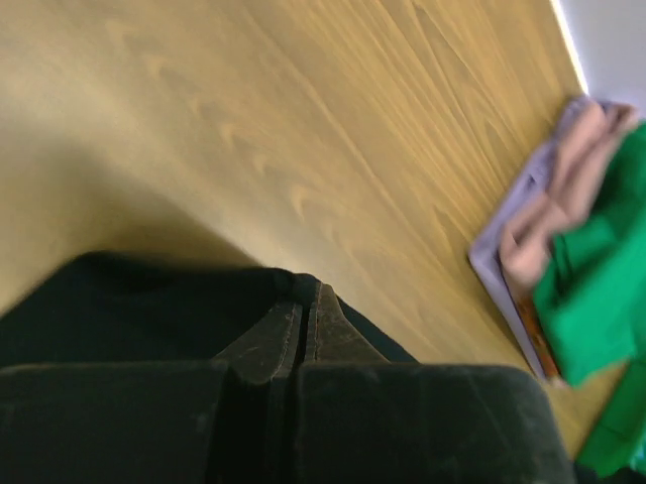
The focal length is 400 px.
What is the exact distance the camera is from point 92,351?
20.5 cm

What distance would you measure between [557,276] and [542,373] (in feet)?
0.635

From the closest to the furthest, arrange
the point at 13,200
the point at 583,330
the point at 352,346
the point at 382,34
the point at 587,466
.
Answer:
the point at 352,346 < the point at 13,200 < the point at 382,34 < the point at 583,330 < the point at 587,466

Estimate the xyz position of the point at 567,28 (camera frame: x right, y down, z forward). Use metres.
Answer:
(0.240, -0.218, 0.388)

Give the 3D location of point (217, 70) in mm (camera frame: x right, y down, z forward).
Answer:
(-62, -102, 224)

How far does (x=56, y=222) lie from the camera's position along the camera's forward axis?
0.197 m

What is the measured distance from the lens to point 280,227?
0.865 feet

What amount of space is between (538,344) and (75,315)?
411 millimetres

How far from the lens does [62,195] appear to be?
19.6 centimetres

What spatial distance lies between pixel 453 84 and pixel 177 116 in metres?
0.222

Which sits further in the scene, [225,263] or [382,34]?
[382,34]

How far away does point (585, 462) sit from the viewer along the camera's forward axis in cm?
59.0

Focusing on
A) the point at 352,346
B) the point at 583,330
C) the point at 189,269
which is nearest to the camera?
the point at 352,346

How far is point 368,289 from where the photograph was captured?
315mm

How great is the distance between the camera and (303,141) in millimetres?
261

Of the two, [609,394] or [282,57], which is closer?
[282,57]

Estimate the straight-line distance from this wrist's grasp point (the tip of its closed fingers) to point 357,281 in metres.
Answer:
0.161

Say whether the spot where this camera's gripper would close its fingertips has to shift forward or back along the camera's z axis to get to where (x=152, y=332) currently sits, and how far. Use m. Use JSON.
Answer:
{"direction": "forward", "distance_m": 0.063}

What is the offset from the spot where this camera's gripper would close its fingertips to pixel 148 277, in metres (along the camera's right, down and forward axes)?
(-0.090, 0.000, 0.065)

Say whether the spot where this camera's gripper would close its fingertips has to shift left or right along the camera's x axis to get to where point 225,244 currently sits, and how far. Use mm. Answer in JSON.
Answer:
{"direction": "left", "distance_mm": 57}

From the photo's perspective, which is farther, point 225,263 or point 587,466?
point 587,466

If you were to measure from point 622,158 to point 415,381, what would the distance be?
0.424m

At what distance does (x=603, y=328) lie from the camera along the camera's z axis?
382 millimetres

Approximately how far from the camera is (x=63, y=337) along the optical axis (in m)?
0.199

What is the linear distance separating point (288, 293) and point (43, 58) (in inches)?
6.60

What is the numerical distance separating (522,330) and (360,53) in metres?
0.319

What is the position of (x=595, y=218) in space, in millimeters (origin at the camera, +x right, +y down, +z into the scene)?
(231, -25, 335)
